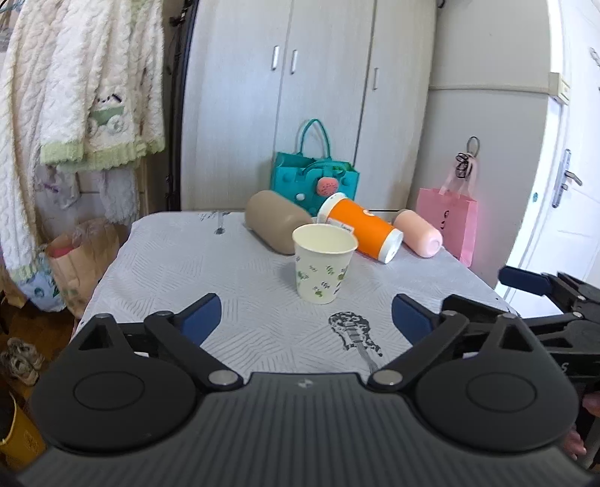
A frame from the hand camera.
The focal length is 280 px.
If the tan bottle at pixel (272,215) tows the orange cup at pixel (380,241) behind it, which way is the pair heading in the image, right or left?
=> left
Suppose the image is cut down the middle and the two halves trade places. Would the pink bottle at pixel (422,237) then sit in the right-hand half?
=> no
In a Ken Burns effect going from the pink bottle at pixel (422,237) to the paper cup at pixel (313,272), does the view drift right or left?
=> left
